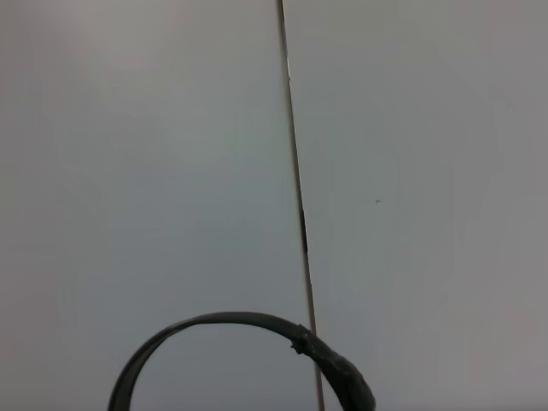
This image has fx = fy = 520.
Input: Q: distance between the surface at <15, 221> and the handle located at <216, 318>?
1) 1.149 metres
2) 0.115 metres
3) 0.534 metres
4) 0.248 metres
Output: 4
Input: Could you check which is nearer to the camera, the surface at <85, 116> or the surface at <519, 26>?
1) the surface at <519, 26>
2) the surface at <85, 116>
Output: 1
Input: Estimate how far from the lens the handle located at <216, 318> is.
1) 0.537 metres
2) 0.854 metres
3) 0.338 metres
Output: 1
